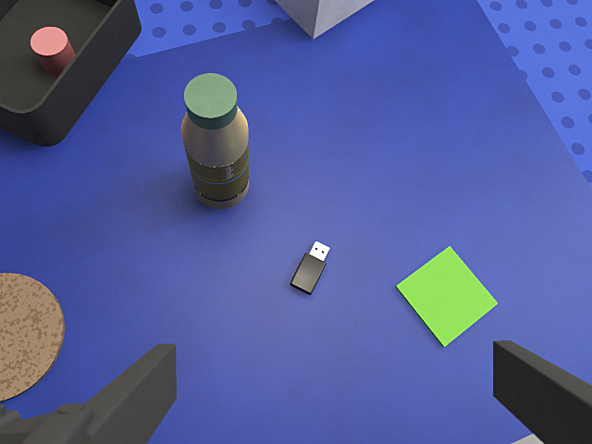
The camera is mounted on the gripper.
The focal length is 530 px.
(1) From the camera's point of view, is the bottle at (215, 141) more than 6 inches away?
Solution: Yes
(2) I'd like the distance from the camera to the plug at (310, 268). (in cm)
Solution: 38.9 centimeters
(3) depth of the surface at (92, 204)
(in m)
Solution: 0.401 meters
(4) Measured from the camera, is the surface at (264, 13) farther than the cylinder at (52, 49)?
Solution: Yes
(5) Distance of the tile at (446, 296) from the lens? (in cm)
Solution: 39.5 centimeters
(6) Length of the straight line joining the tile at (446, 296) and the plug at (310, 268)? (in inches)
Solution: 4.1 inches
